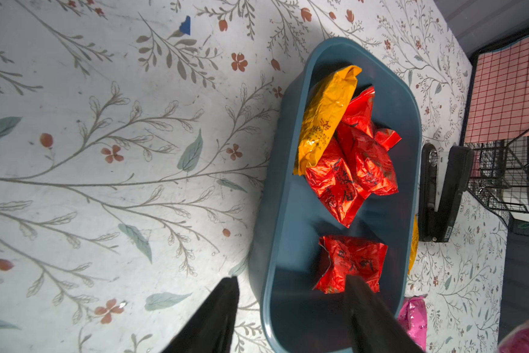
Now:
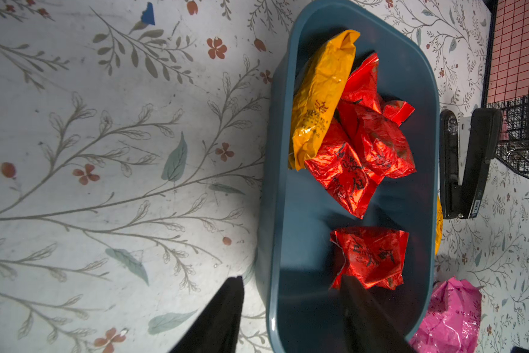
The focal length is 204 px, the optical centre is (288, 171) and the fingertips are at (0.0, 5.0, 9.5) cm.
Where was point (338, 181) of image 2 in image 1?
[331, 191]
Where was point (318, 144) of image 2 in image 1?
[319, 155]
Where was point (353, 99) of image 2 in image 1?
[350, 122]
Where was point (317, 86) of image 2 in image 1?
[323, 107]
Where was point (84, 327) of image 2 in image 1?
[88, 294]
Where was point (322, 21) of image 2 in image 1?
[332, 55]
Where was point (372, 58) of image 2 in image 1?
[369, 91]
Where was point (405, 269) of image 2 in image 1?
[382, 278]
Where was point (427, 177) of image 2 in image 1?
[407, 198]
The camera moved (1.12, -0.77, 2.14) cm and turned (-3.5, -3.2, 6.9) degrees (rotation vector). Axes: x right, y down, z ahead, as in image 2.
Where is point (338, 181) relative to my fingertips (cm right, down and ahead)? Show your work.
Match in image 1: (331, 191)
Lens distortion: small
With the camera's turn undone = (331, 191) rotated by (3.5, 3.2, -6.9) degrees = (344, 173)
Disparity in y = 173 − 181 = -8 px, too small to triangulate
Estimated depth ≈ 18.4 cm
Right of the camera = (x − centre x) × depth / focal length = (338 − 288) × 18.4 / 204 = 4.5 cm
Down from the camera = (y − centre y) × depth / focal length = (181 − 171) × 18.4 / 204 = 0.9 cm
From the fingertips = (right, down, depth) − fingertips = (4.5, 0.9, 18.4) − (0.0, 5.0, 9.5) = (4.5, -4.1, 8.9) cm
Would closing now pinch that exact spot? no
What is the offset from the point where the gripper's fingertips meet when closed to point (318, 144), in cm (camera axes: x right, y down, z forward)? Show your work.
Match in image 1: (319, 155)
Lens distortion: small
With the camera's turn undone = (319, 155) rotated by (3.5, 3.2, -6.9) degrees = (328, 138)
Disparity in x = 328 − 318 = 10 px
Pixels from centre = 328 − 288 = 40 px
Depth = (focal length × move right − pixels from centre × move ahead) / disparity = (204 × 1.12 − 40 × 2.14) / 10 = (228.48 − 85.6) / 10 = 142.88 / 10 = 14.3 cm
Right of the camera = (x − centre x) × depth / focal length = (318 − 288) × 14.3 / 204 = 2.1 cm
Down from the camera = (y − centre y) × depth / focal length = (144 − 171) × 14.3 / 204 = -1.9 cm
From the fingertips = (right, down, depth) − fingertips = (2.1, -1.9, 14.3) − (0.0, 5.0, 9.5) = (2.1, -6.9, 4.8) cm
Would closing now pinch that exact spot? no
